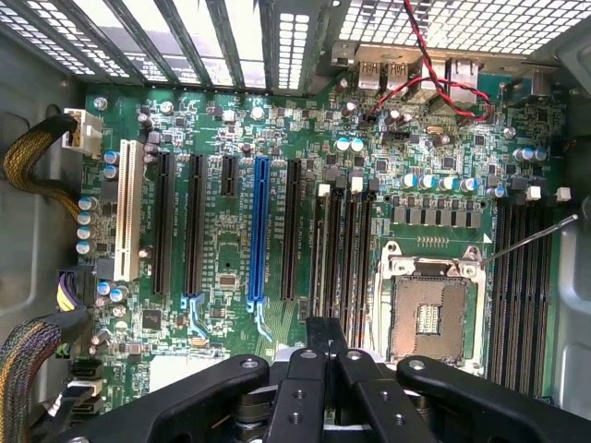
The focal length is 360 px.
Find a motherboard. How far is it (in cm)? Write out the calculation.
Pixel: (243, 216)
Edge pixels: (77, 248), (524, 234)
Size in pixels = √((524 - 77)² + (248 - 234)²) = 447 px
Physical size ≈ 29.1 cm
Depth = focal length · physical size / size in pixels = 360 · 29.1 / 447 = 23.4 cm
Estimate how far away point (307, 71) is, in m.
0.199
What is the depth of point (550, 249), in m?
0.244
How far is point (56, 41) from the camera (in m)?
0.176
